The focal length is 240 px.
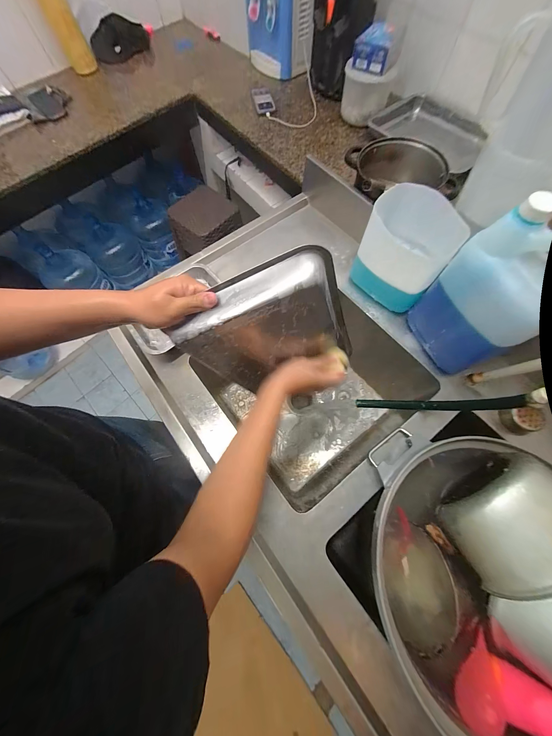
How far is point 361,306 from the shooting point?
0.679 metres

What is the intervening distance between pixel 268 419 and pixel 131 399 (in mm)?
1364

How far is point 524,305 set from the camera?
0.389 m

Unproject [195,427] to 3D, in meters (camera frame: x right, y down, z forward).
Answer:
(-0.185, 0.136, 0.562)

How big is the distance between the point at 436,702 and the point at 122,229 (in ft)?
6.815

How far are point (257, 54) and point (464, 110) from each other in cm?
91.4

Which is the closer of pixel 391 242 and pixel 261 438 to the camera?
pixel 261 438

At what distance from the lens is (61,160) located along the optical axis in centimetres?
92.1

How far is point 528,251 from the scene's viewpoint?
0.368 metres

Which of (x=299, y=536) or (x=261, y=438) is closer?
(x=261, y=438)

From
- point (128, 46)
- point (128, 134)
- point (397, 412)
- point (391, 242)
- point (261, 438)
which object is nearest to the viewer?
point (261, 438)

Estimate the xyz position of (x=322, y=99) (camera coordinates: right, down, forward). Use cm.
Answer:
(18.9, -108.5, 98.9)

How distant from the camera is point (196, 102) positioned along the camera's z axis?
3.539 ft

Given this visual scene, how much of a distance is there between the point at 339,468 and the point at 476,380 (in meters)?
0.450

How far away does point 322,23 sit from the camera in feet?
2.702

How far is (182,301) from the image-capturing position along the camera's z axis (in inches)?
13.28

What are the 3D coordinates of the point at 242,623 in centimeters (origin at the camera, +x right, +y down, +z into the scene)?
(-15.5, 117.4, 112.6)

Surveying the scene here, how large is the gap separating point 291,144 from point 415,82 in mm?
492

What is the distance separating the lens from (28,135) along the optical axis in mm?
1023

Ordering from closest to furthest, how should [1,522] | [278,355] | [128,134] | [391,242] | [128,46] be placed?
[1,522]
[278,355]
[391,242]
[128,134]
[128,46]

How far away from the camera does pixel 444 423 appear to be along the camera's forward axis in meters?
0.538

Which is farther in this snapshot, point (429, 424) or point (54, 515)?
point (429, 424)

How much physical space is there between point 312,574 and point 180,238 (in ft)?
4.786
